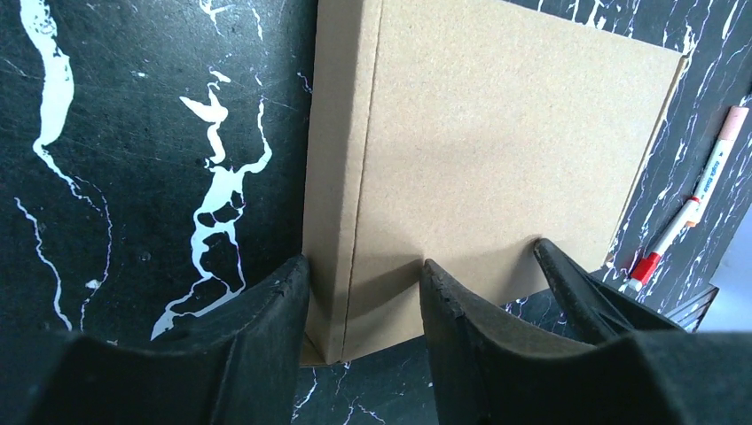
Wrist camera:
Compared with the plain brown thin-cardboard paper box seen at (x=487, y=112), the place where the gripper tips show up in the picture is lower.
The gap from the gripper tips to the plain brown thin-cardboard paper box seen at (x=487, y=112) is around 71 millimeters.
